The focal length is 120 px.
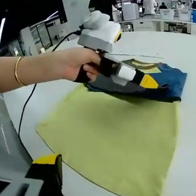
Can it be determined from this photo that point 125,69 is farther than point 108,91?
No

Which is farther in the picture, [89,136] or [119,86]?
[119,86]

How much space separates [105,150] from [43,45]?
687.2 centimetres

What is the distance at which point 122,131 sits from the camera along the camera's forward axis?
24.0 cm

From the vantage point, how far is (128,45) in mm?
663

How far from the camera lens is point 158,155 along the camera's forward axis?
0.173m

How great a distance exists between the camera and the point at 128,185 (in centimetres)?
15.2

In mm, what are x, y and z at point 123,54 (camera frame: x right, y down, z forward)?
(122, -224, 567)

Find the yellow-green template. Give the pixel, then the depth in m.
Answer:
(116,138), 0.233 m

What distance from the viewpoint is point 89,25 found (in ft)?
0.611

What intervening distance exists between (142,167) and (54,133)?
23.4 cm

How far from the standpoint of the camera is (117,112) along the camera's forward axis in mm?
285

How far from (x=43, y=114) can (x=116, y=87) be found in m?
0.260

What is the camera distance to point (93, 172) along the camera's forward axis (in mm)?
192

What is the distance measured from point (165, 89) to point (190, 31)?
2.161 metres

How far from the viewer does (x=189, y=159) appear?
14.0cm

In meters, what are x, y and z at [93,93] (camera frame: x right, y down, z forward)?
(-0.015, -0.013, 0.376)

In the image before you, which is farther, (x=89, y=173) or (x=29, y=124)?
(x=29, y=124)
